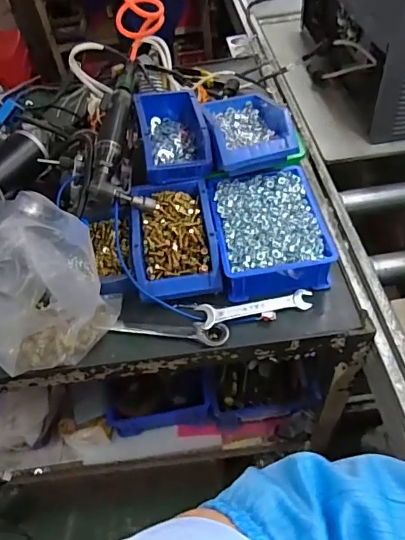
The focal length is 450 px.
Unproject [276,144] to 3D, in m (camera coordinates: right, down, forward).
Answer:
(0.106, -0.181, 0.644)

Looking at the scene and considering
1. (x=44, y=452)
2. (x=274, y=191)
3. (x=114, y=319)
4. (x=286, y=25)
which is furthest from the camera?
(x=286, y=25)

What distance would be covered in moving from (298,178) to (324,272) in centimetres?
16.5

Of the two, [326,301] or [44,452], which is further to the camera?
[44,452]

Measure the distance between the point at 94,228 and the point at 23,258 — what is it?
0.148 m

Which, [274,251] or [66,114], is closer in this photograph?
[274,251]

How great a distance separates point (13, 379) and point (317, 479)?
42.7 cm

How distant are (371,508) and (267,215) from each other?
429 millimetres

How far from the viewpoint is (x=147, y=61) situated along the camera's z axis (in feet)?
3.104

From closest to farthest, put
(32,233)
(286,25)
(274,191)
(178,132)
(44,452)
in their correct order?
1. (32,233)
2. (274,191)
3. (178,132)
4. (44,452)
5. (286,25)

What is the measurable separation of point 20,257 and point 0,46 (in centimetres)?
168.7

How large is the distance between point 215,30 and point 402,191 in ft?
5.902

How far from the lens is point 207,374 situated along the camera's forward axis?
886 mm

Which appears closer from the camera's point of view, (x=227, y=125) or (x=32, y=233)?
(x=32, y=233)

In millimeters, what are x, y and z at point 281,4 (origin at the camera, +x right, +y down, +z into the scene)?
(227, -767, 1278)

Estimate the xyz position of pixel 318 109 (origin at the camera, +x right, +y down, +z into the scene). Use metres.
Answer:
(0.242, -0.336, 0.934)

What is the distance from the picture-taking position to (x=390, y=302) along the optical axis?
621mm

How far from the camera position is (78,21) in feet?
7.044

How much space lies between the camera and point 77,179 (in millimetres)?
673

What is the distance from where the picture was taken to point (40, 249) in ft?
1.779

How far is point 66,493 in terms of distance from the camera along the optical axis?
50.39 inches

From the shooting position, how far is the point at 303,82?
992 millimetres

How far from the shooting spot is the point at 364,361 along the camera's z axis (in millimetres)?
630
